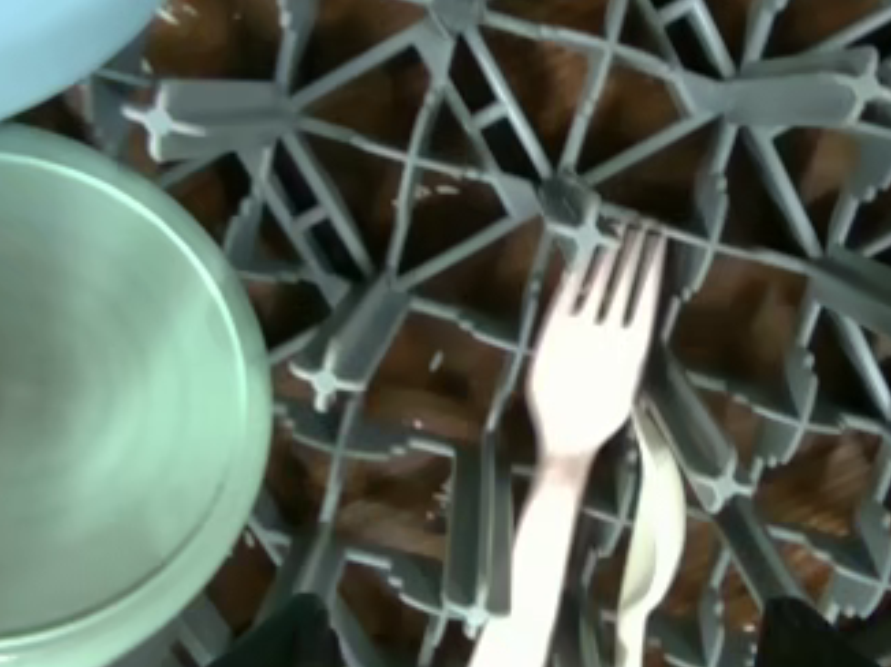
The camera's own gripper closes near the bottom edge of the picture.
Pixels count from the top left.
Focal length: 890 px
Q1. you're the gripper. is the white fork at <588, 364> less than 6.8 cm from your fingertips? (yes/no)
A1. no

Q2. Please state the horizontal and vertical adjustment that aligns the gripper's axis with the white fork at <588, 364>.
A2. right by 1.0 cm and down by 3.2 cm

